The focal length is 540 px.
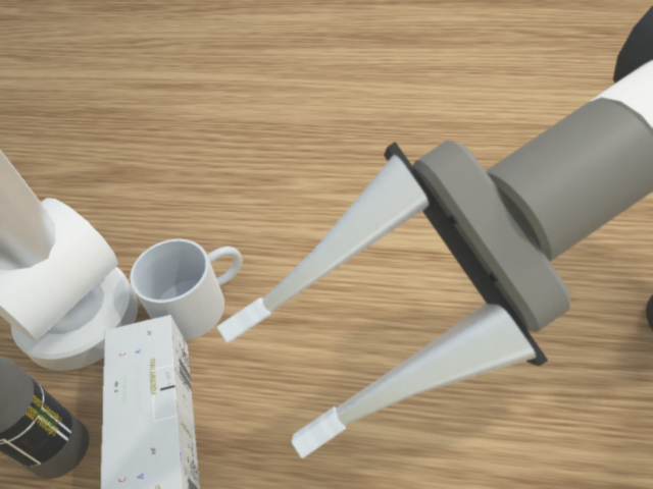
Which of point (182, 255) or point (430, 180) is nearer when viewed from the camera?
point (430, 180)

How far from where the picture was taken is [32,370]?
60.5cm

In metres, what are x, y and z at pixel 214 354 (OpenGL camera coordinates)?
(-0.124, -0.121, -0.601)

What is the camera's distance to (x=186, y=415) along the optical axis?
0.526m

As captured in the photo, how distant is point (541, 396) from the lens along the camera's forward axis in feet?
1.787

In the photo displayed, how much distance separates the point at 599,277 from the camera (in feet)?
2.062

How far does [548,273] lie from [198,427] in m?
0.412

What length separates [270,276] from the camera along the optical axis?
663 millimetres

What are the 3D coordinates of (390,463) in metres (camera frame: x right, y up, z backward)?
(0.060, -0.207, -0.515)

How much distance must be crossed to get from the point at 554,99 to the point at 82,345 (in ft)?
2.440

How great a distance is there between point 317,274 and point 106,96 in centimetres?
80.3

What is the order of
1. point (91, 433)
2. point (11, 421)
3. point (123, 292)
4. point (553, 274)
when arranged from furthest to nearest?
point (123, 292)
point (91, 433)
point (11, 421)
point (553, 274)

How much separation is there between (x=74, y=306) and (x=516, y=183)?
1.583ft

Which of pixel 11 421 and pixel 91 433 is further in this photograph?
pixel 91 433

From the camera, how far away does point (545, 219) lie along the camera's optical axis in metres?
0.254

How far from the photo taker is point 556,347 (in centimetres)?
57.7

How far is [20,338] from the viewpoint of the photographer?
0.591 m
